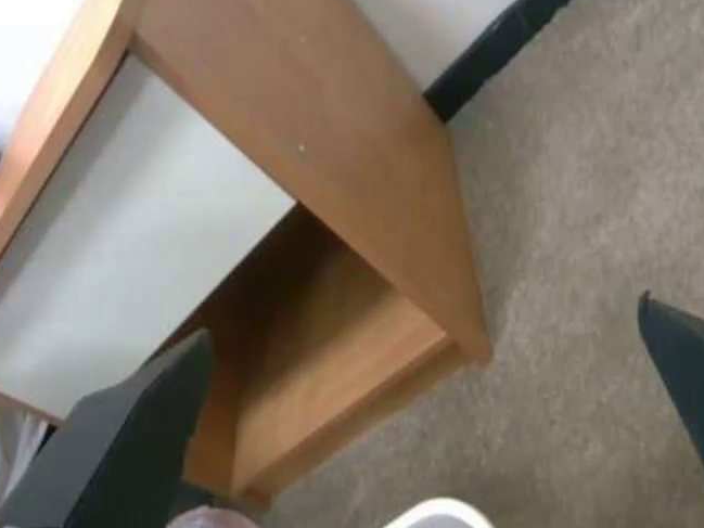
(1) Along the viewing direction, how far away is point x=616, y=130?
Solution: ~0.617 m.
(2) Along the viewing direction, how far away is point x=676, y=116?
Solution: ~0.569 m.
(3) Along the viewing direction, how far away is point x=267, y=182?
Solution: ~0.441 m.
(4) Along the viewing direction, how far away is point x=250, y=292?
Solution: ~0.920 m.
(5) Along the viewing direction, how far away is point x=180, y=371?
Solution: ~0.113 m.
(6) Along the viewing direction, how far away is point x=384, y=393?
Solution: ~0.693 m.
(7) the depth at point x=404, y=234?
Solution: ~0.568 m.
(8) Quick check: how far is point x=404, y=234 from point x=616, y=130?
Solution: ~0.285 m.
